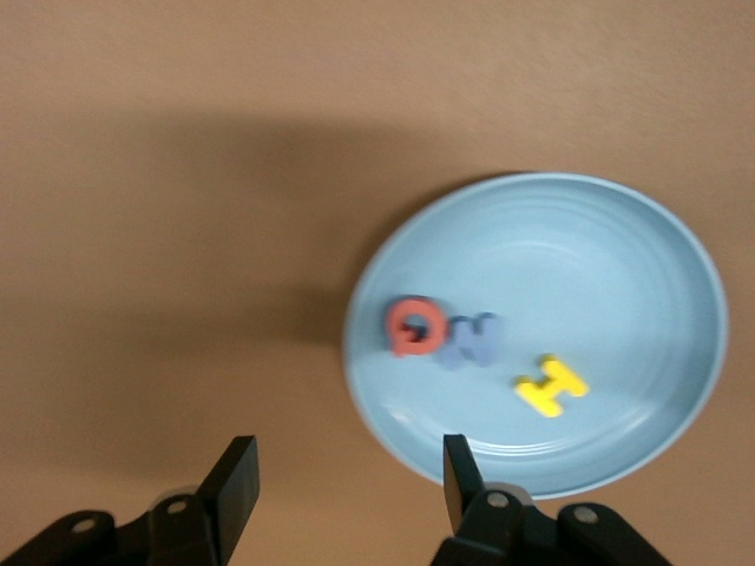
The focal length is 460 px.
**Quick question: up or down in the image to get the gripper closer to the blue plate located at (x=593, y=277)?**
up

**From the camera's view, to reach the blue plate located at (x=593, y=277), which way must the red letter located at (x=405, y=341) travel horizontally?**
right

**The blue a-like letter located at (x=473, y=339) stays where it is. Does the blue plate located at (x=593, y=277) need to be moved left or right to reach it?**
left

